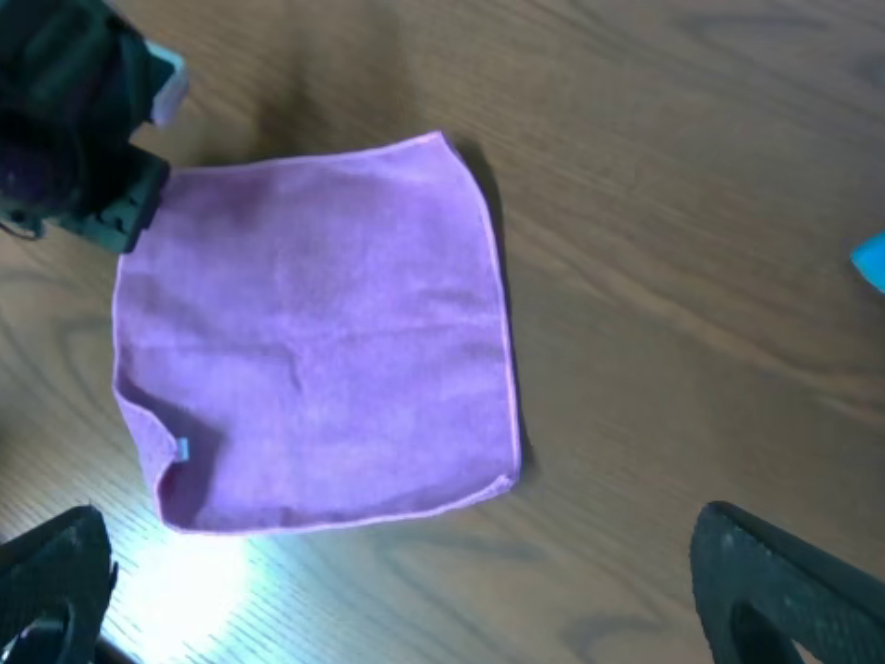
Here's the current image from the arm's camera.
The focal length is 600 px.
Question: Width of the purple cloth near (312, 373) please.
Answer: approx. 30.3 centimeters

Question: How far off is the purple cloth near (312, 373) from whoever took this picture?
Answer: approx. 44.7 centimeters

